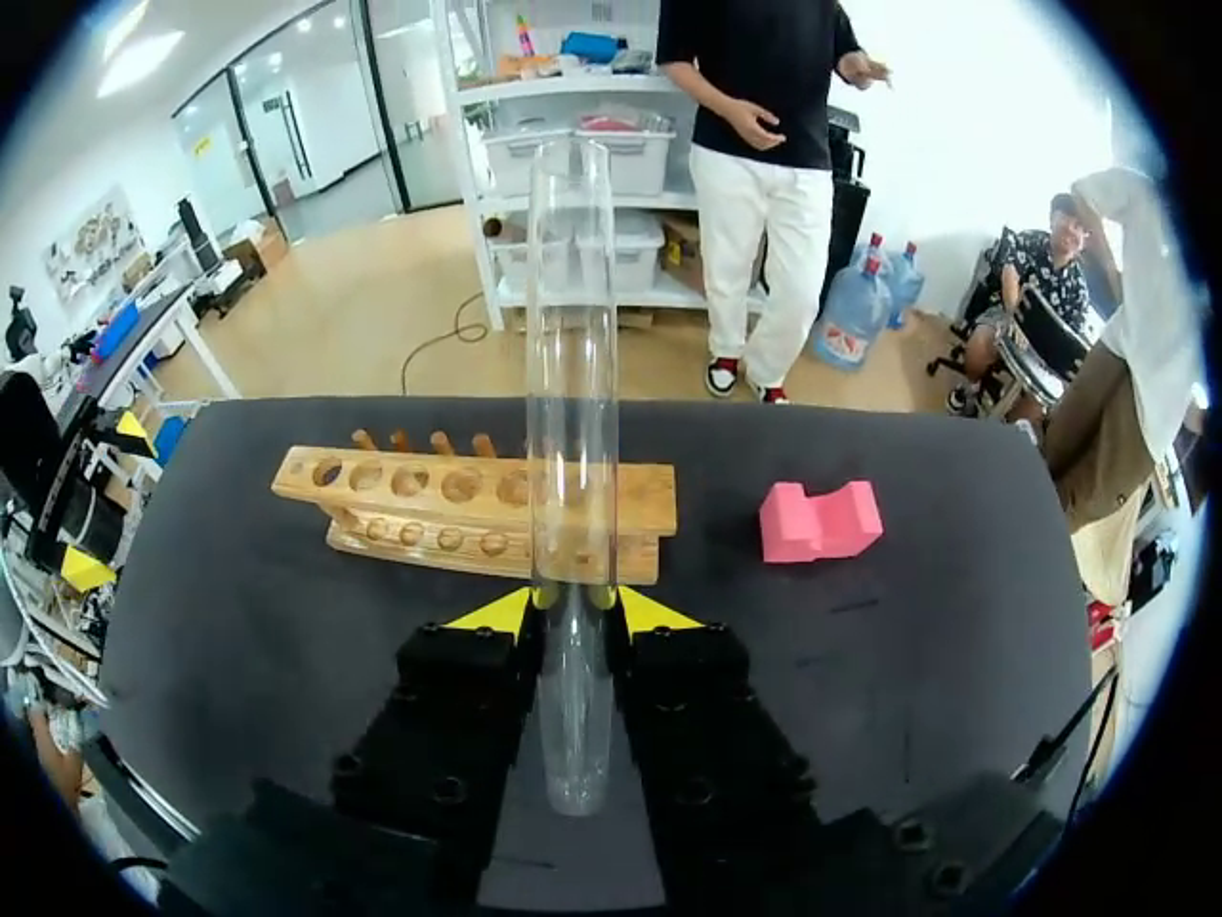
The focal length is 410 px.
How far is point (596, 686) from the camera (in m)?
0.091
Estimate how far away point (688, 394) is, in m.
1.358
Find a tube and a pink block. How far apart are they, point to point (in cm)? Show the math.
Tube: at (569, 297), depth ≈ 9.1 cm
Pink block: at (837, 524), depth ≈ 23.4 cm
Gap across the image ≈ 19.5 cm
Depth gap = 23.4 − 9.1 = 14.3 cm
Distance = √(gap across the image² + depth gap²) = √(19.5² + 14.3²) = 24.2 cm
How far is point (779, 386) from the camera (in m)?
1.265
